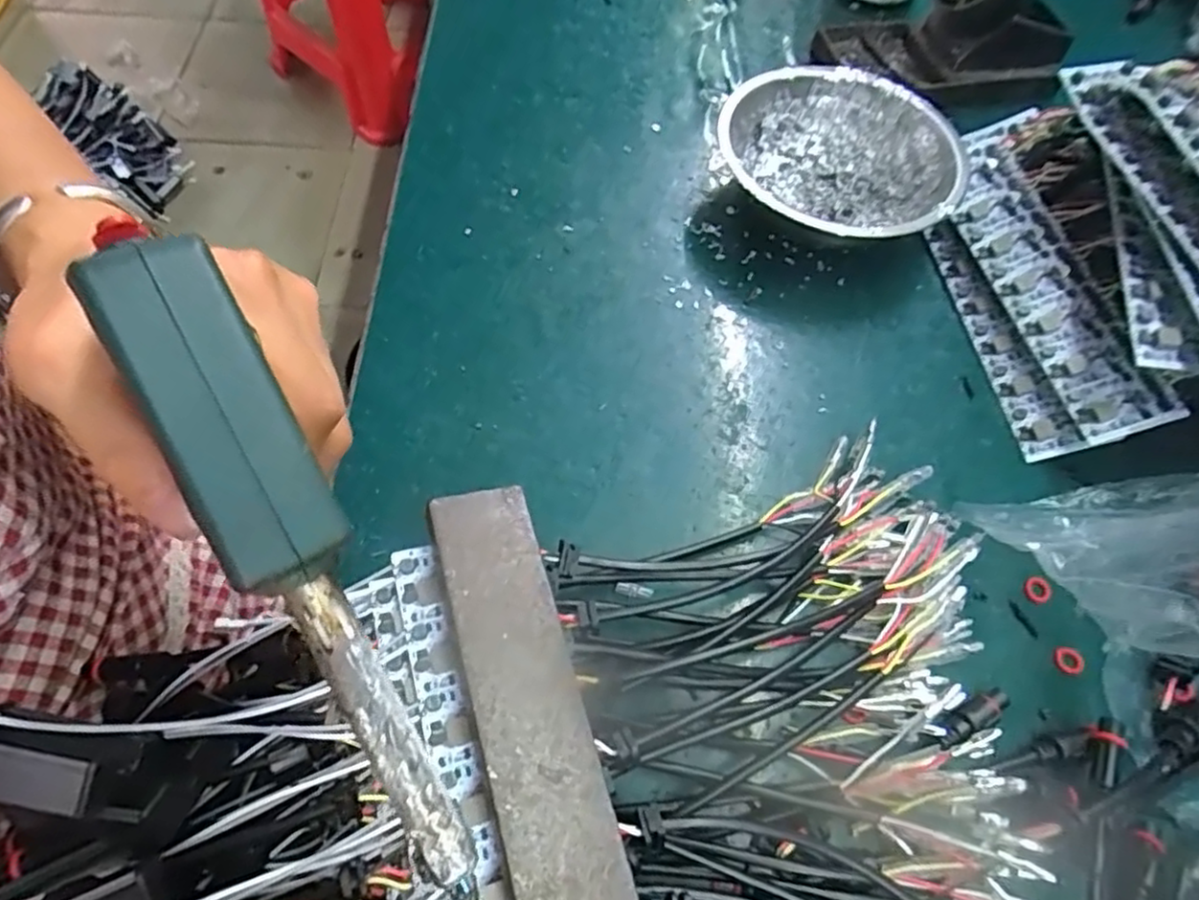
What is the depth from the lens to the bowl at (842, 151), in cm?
36.8
